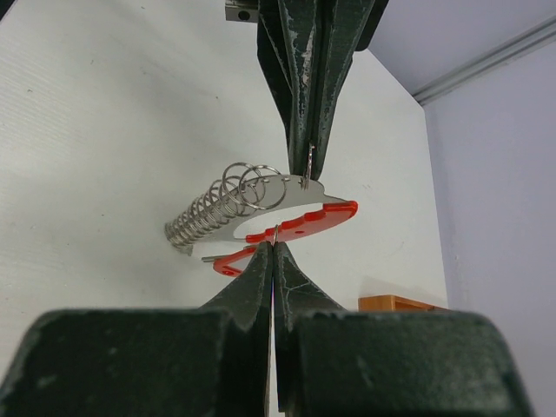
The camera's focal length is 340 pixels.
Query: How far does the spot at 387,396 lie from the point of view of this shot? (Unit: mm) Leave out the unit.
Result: 29
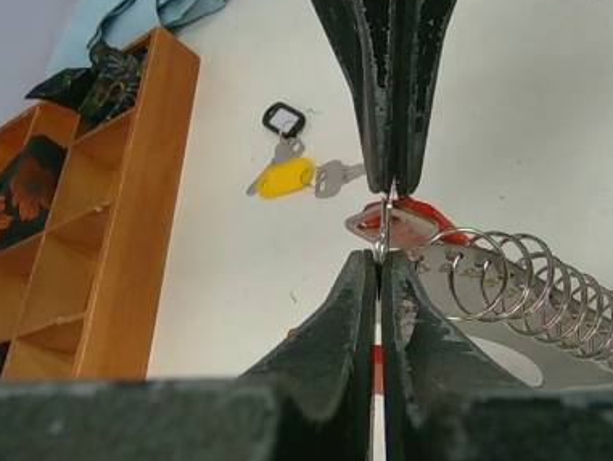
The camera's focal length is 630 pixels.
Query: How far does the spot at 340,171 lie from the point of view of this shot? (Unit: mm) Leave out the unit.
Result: 392
